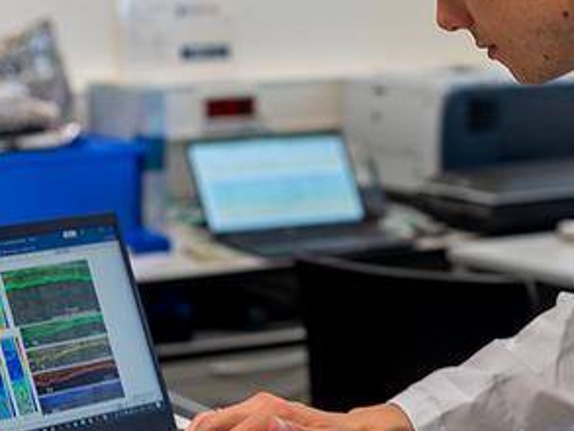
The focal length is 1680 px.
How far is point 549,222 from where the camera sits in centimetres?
326

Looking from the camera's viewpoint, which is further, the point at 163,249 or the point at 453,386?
the point at 163,249

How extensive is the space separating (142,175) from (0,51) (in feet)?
1.21

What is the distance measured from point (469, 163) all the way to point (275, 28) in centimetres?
57

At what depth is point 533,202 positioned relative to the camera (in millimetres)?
3221

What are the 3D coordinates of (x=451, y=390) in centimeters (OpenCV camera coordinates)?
(15, 16, 154)

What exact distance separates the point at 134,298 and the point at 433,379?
29 centimetres

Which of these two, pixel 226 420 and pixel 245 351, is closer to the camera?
pixel 226 420

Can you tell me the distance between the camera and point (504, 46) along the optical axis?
4.45 feet

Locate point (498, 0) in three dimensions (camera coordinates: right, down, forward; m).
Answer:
(0.17, -0.17, 1.33)

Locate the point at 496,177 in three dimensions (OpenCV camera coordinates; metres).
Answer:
(0.41, -0.08, 3.30)

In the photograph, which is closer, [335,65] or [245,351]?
[245,351]

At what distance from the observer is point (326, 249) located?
305cm

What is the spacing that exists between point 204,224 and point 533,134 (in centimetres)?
75

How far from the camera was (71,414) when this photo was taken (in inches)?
58.7

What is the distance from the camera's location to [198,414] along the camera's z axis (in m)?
1.57

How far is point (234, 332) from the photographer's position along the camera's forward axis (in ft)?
9.98

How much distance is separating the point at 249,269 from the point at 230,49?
0.83 metres

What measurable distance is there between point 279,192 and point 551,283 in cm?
61

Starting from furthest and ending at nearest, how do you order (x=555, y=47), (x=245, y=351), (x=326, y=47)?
(x=326, y=47), (x=245, y=351), (x=555, y=47)

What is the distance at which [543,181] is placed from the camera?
10.8 feet

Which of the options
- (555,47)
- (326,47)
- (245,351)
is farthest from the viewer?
(326,47)

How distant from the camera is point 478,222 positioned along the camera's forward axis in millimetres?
3194
